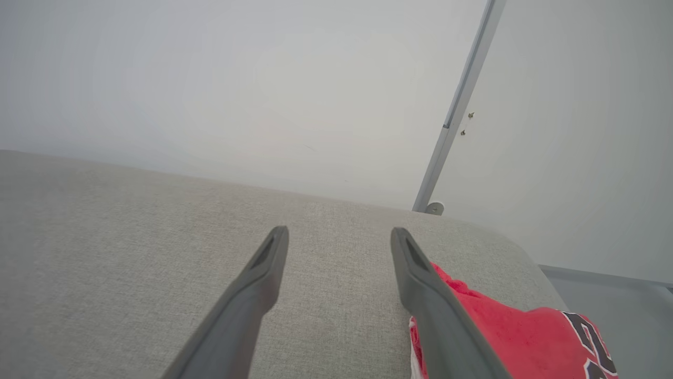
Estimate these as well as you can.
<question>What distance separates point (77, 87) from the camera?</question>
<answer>49.7 centimeters.</answer>
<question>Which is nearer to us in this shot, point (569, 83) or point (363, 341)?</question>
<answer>Point (363, 341).</answer>
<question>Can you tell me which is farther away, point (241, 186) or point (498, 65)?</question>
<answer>Point (498, 65).</answer>
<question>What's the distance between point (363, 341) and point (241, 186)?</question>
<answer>29.2 centimeters.</answer>
